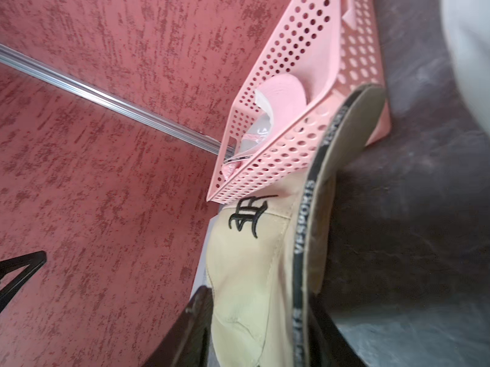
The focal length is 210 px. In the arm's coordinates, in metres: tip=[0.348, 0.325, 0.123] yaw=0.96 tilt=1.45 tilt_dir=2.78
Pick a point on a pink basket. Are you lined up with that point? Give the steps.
Pink basket: pixel (323, 46)
Going straight down, the gripper lands at: (410, 330)
Error right in the image ≈ 0.072 m (measured in the arm's xy plane; from this camera angle, the point appears left of the landing spot)
Error up in the image ≈ 0.358 m
Image right, in the arm's axes = (cos(yaw), sin(yaw)) = (cos(0.96), sin(0.96)) = (0.574, 0.819)
Image up, in the arm's axes = (-sin(yaw), cos(yaw)) = (-0.819, 0.574)
Move = error right · image right + error up · image up = 0.072 · (0.574, 0.819) + 0.358 · (-0.819, 0.574) = (-0.252, 0.264) m
New position = tip + move = (0.348, 0.325) + (-0.252, 0.264) = (0.096, 0.589) m
Distance to move = √((-0.252)² + 0.264²) = 0.365 m
Lined up (within 0.02 m)? 0.365 ≥ 0.02, so no
